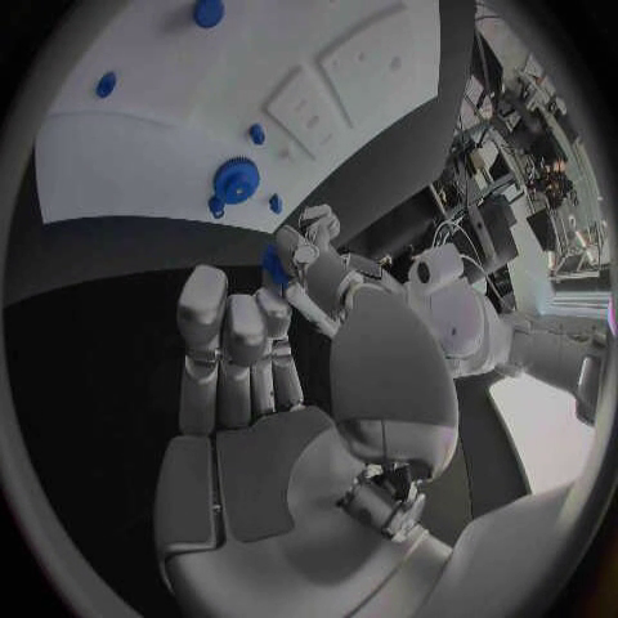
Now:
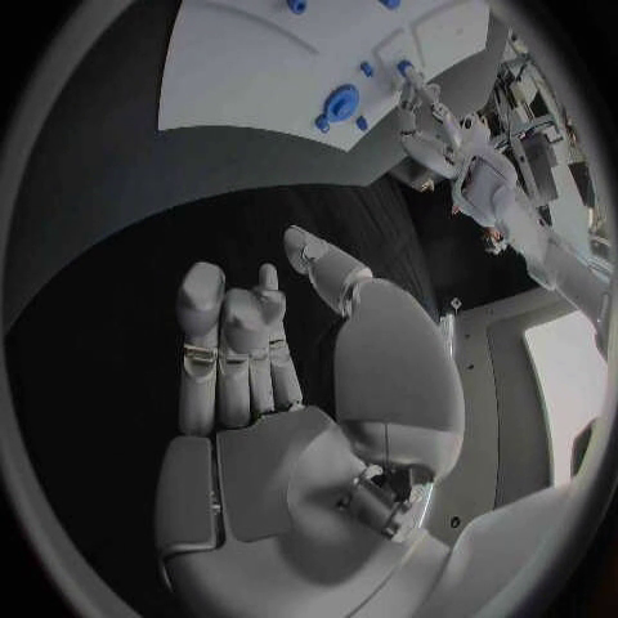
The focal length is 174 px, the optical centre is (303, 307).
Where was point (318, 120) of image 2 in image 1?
[210, 202]
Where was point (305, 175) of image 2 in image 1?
[225, 258]
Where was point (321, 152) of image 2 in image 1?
[236, 235]
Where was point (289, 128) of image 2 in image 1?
[176, 213]
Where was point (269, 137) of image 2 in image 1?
[157, 223]
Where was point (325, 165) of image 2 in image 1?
[248, 247]
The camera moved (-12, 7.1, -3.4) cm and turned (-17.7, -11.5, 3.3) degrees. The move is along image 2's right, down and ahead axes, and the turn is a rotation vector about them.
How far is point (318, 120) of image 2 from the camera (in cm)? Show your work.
In image 1: (210, 202)
Lens distortion: too large to triangulate
Depth by eye ≈ 21.3 cm
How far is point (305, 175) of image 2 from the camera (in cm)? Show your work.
In image 1: (225, 258)
Lens distortion: too large to triangulate
Depth by eye ≈ 39.2 cm
